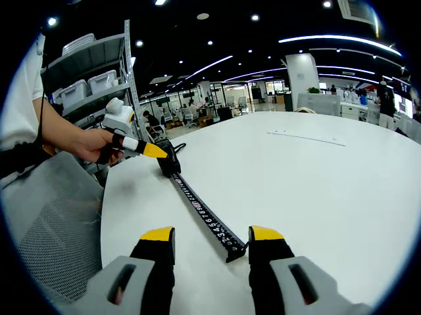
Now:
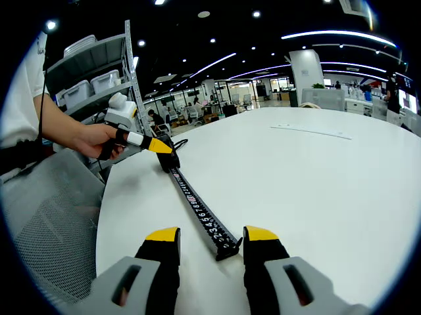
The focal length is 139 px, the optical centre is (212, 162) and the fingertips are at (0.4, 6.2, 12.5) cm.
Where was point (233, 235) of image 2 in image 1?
[240, 238]
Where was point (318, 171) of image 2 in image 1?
[314, 178]
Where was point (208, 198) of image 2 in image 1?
[212, 203]
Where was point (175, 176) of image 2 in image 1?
[178, 181]
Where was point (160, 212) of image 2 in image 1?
[165, 217]
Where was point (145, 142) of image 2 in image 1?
[140, 146]
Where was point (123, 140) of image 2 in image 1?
[119, 145]
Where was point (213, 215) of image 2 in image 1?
[219, 221]
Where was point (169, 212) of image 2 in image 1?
[172, 216]
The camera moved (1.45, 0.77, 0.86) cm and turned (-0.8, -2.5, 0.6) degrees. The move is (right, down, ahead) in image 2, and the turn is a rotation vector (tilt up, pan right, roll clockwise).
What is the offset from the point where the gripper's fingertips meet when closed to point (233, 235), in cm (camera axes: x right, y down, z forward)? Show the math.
Same point in image 1: (240, 238)
Lens distortion: too large to triangulate
Depth ≈ 13.4 cm
Right of the camera ≈ 2.2 cm
Down from the camera ≈ 7.8 cm
From the fingertips = (right, down, depth) - fingertips = (2.2, 7.8, 13.4) - (0.4, 6.2, 12.5) = (1.8, 1.6, 0.9) cm
Between the fingers? maybe
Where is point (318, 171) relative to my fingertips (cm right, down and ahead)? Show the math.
Same point in image 1: (314, 178)
Lens distortion: too large to triangulate
Depth ≈ 18.3 cm
Right of the camera ≈ 17.5 cm
Down from the camera ≈ 1.5 cm
From the fingertips = (right, down, depth) - fingertips = (17.5, 1.5, 18.3) - (0.4, 6.2, 12.5) = (17.1, -4.7, 5.8) cm
Between the fingers? no
